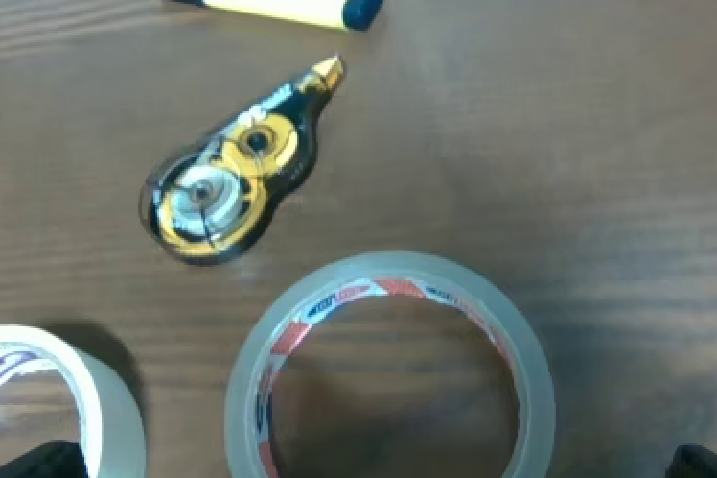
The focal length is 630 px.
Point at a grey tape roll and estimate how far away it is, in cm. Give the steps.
Position in the image: (416, 275)
Endpoints: (227, 419), (553, 419)
Apparent size = 553 - 227 = 326 px
Actual size ~ 9.2 cm
Distance = focal length * actual size / apparent size = 630 * 9.2 / 326 = 17.8 cm
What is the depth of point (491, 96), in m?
0.232
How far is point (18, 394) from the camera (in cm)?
21.7
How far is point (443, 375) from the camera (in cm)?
18.7
